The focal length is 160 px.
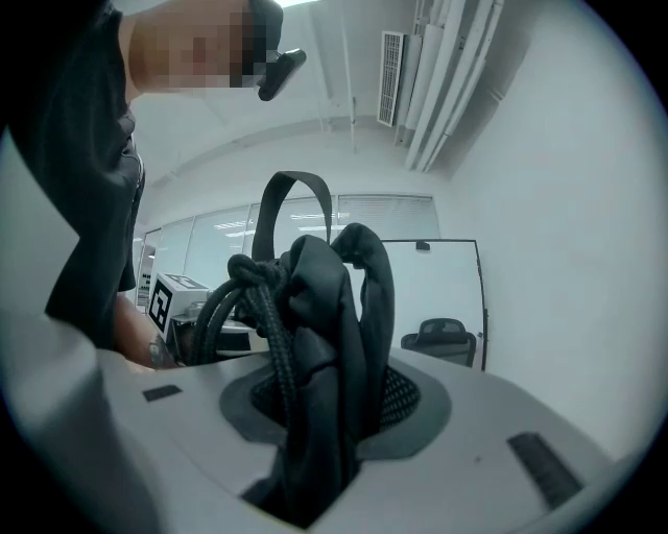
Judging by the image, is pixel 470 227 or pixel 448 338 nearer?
pixel 448 338

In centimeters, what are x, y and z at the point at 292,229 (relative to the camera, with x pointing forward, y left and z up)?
(167.8, 46.1, 39.6)

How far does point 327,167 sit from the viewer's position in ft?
5.713

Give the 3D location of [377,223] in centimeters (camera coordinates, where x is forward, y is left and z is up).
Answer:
(157.2, -44.3, 43.8)

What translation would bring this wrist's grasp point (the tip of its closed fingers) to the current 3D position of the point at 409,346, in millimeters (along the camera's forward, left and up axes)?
(829, -513, -494)

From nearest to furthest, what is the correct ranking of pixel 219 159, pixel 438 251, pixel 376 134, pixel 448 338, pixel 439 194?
pixel 448 338, pixel 438 251, pixel 439 194, pixel 376 134, pixel 219 159

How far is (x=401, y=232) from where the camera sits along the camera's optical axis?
152.4 centimetres

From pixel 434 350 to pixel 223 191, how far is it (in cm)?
303.4

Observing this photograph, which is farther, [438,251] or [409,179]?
[409,179]

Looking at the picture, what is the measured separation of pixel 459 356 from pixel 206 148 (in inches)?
154.79

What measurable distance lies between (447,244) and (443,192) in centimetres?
86.6

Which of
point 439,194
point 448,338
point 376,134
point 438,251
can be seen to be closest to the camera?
point 448,338

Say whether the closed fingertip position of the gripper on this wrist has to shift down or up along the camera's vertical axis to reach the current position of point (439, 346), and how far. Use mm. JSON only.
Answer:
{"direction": "down", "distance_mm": 491}

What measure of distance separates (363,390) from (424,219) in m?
1.811

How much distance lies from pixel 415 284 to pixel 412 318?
25.5cm

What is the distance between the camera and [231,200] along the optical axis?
6.114ft

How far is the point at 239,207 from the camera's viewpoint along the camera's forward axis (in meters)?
1.820

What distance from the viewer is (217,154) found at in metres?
2.005

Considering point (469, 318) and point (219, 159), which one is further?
point (219, 159)

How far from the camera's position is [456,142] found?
1.209 meters

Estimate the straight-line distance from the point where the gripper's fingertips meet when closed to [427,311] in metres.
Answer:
1.196

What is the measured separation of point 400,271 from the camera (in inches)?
44.37

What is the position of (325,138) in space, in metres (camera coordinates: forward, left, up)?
(1.838, 0.132, 1.780)

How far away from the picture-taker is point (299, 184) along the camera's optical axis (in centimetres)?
175.2

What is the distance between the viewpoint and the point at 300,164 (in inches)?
71.04

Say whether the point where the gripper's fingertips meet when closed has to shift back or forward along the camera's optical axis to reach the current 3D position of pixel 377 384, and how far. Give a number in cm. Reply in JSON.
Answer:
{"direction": "back", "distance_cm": 3.6}

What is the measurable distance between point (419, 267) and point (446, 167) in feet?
4.946
